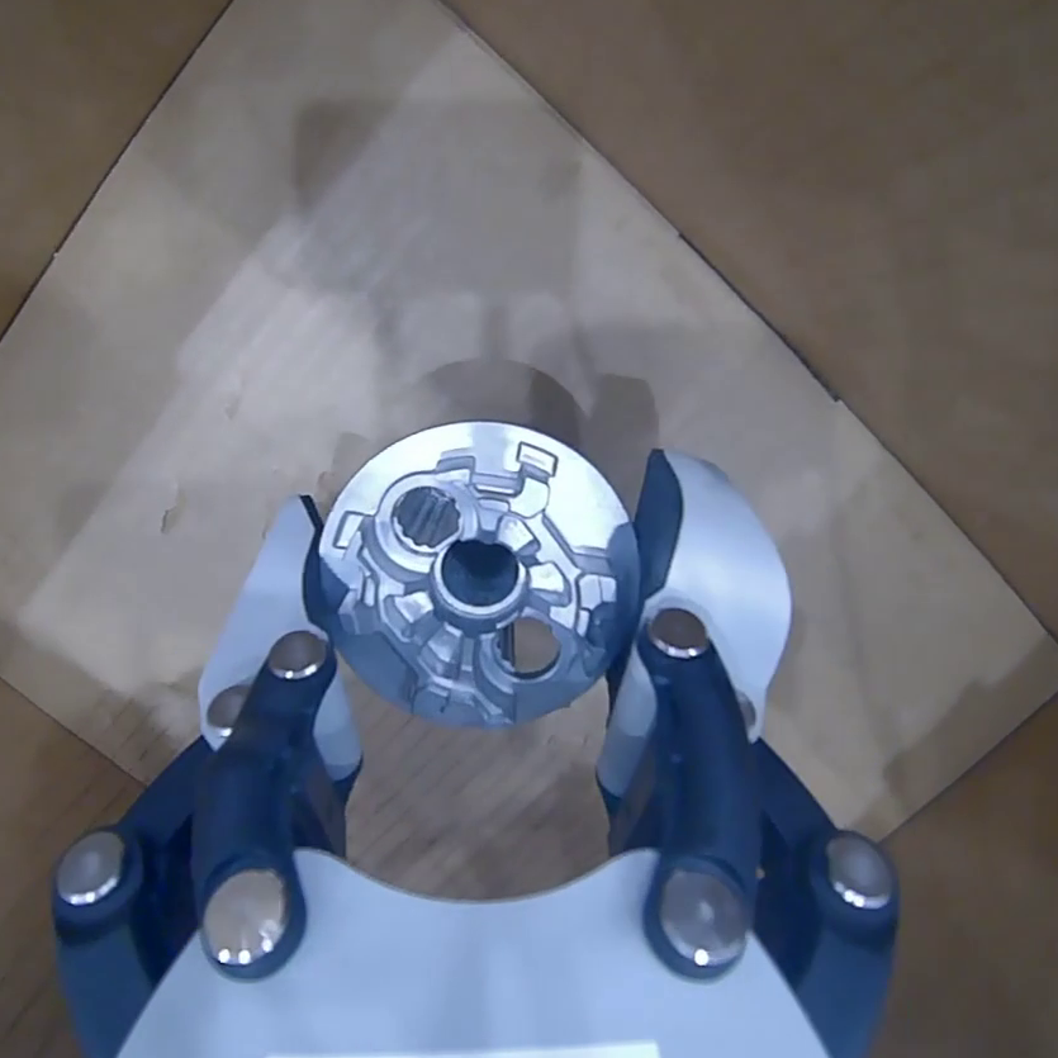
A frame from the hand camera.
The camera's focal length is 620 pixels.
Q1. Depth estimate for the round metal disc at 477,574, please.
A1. The round metal disc at 477,574 has a depth from the camera of 10.3 centimetres.

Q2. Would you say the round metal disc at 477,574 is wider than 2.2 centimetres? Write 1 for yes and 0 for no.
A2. 1

